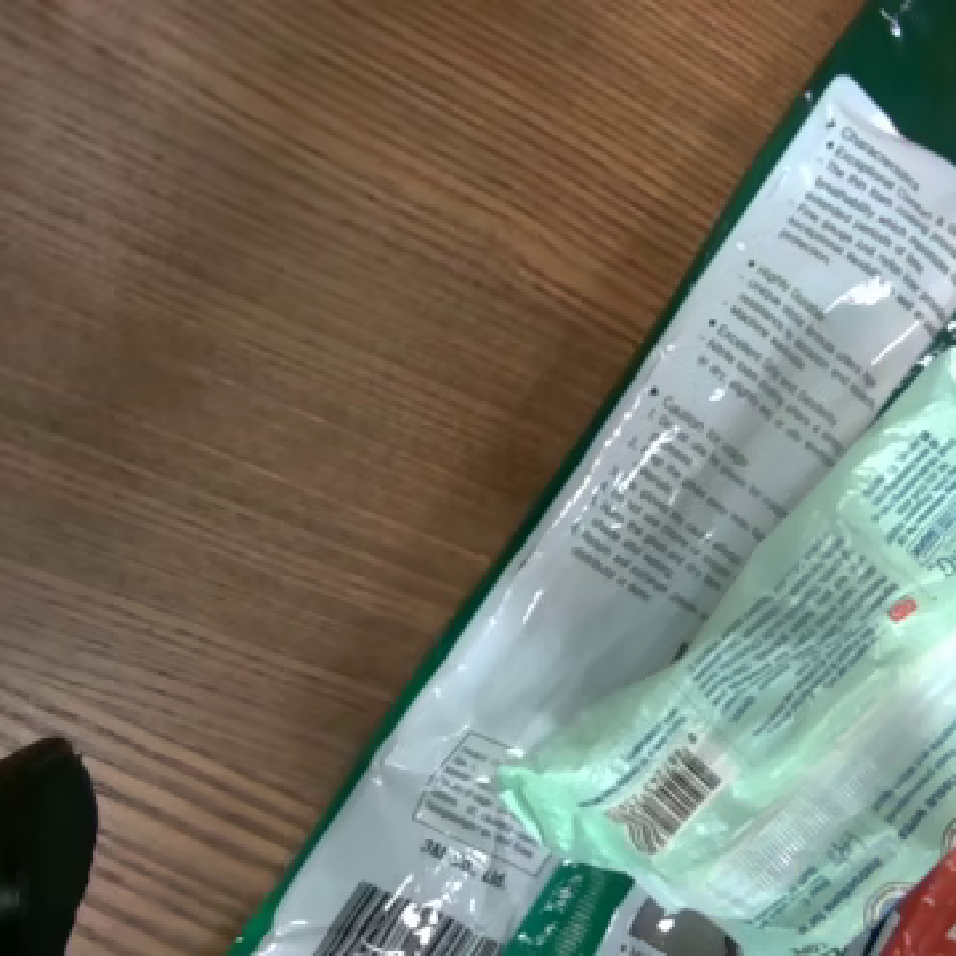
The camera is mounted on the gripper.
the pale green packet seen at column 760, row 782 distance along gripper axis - 0.051 metres
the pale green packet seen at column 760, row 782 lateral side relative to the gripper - Right
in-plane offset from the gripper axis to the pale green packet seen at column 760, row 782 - 0.042 metres right and 0.051 metres down
